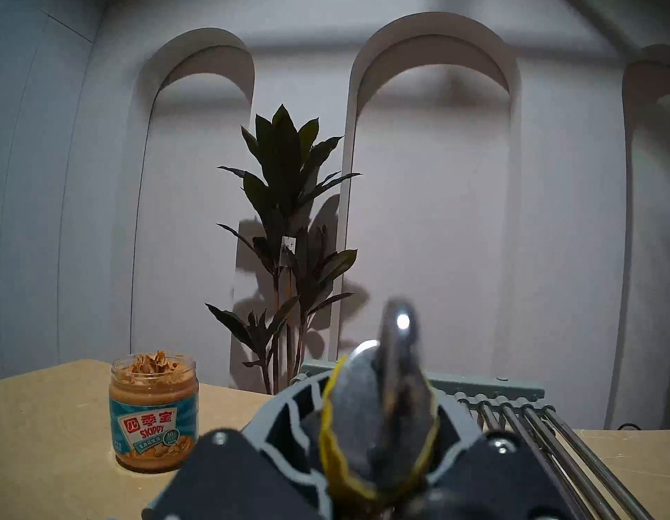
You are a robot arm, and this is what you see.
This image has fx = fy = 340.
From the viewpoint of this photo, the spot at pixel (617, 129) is 1.3 meters away.
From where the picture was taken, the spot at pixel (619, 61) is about 1.3 meters away.
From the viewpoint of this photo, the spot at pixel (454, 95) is 1.7 meters away.
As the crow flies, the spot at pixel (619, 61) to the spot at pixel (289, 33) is 1.6 meters.
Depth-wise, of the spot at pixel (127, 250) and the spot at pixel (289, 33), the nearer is the spot at pixel (289, 33).
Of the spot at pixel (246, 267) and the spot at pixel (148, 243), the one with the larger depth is the spot at pixel (148, 243).
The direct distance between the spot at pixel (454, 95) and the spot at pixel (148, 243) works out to 1.9 meters.
